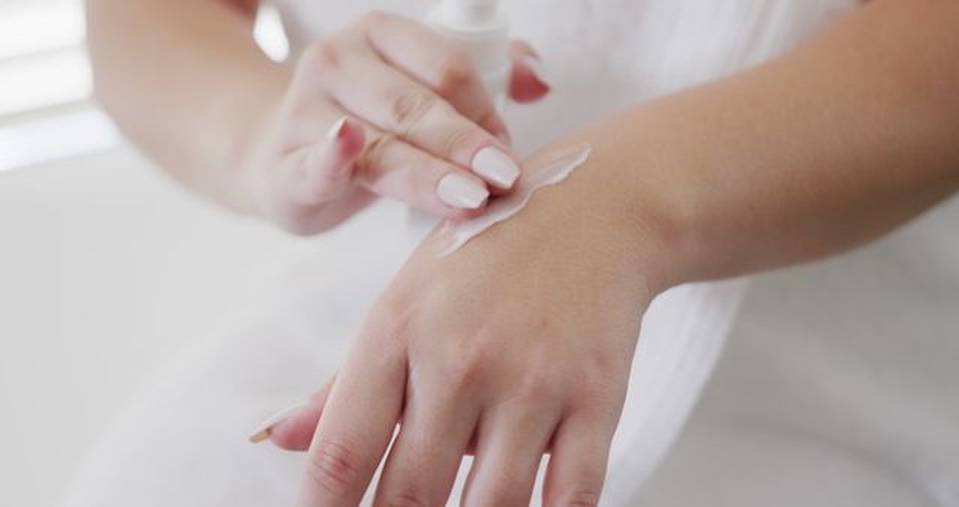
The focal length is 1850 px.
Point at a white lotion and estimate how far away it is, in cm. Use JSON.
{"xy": [513, 200], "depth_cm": 57.8}
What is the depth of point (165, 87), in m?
0.759
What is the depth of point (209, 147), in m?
0.739
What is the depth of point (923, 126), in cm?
60.3
